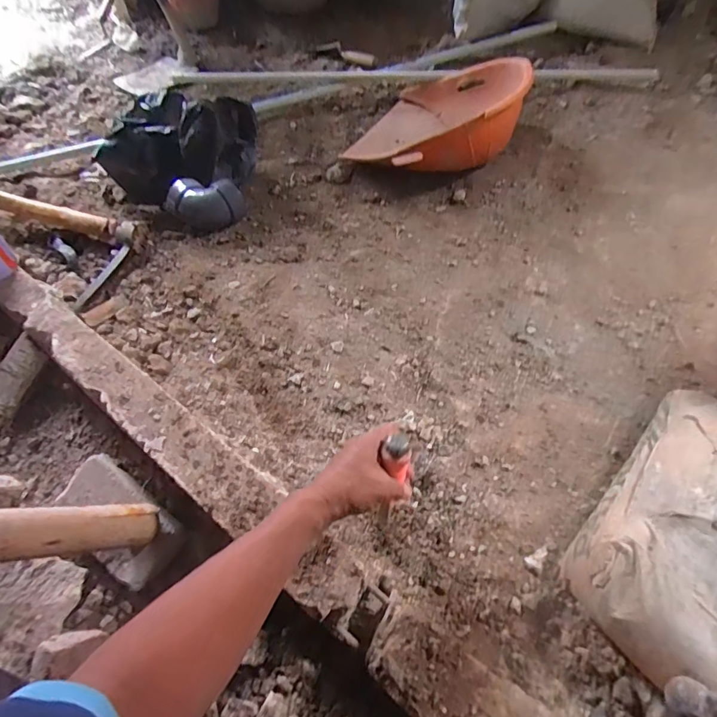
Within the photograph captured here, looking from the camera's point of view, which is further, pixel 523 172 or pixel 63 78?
pixel 63 78

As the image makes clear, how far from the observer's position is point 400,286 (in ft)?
2.988

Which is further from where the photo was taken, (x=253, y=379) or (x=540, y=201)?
(x=540, y=201)

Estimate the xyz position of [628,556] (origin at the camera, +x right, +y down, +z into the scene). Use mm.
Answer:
(304, 223, 532)

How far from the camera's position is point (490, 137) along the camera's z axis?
97.3 centimetres

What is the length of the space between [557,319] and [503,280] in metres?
0.121

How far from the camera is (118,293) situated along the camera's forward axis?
2.981 feet

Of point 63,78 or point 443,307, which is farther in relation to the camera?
point 63,78

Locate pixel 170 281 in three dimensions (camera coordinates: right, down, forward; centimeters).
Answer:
(-37.1, -15.3, 93.4)

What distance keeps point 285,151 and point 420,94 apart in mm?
388

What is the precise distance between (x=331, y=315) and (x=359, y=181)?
39.5cm

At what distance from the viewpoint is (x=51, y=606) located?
599mm

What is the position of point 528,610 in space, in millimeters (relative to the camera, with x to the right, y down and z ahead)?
(210, 311, 584)

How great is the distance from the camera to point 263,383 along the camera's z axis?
0.815m

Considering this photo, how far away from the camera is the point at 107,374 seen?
717mm

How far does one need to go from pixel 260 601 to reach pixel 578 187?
102.9cm

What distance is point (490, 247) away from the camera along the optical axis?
954 mm

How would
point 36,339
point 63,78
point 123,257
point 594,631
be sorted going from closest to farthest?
1. point 594,631
2. point 36,339
3. point 123,257
4. point 63,78

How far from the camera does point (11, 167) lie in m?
1.071

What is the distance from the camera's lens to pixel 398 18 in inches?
58.58

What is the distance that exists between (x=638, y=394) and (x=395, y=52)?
1263 millimetres

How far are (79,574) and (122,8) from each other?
1.470m

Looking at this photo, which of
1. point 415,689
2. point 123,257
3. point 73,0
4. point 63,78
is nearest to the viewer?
point 415,689
